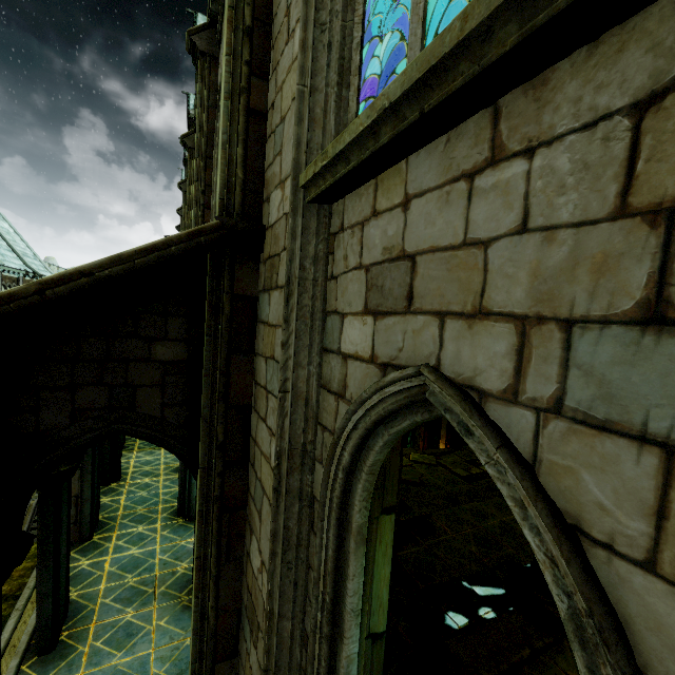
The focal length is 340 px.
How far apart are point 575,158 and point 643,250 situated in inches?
17.0

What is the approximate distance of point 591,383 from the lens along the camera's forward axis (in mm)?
1149

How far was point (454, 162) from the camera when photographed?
1.75m

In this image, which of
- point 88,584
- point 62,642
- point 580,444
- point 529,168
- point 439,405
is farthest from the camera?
point 88,584

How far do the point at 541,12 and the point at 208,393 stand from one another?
4.13 m

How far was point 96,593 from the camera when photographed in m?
7.01

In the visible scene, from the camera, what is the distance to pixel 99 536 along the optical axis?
343 inches

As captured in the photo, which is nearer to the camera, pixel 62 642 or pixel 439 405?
pixel 439 405

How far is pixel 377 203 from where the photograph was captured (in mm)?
2400

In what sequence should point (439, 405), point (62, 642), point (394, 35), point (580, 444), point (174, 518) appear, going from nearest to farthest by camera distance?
1. point (580, 444)
2. point (439, 405)
3. point (394, 35)
4. point (62, 642)
5. point (174, 518)

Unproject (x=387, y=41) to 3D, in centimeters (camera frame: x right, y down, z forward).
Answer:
(50, -297, 339)

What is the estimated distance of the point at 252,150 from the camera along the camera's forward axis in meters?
4.02

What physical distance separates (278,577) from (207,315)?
2.89 meters

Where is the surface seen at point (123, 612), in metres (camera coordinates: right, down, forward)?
(-4.19, 5.39, 6.62)

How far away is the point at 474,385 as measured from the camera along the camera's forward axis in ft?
5.26

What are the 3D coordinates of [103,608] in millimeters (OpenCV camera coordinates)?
(-4621, 5351, 6676)

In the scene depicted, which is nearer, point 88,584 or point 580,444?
point 580,444

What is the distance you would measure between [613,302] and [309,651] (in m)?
3.74

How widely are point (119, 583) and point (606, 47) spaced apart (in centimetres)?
1043

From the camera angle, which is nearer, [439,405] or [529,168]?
[529,168]

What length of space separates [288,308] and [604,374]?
2.48 m

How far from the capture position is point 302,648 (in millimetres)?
3332

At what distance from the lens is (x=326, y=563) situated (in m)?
2.97
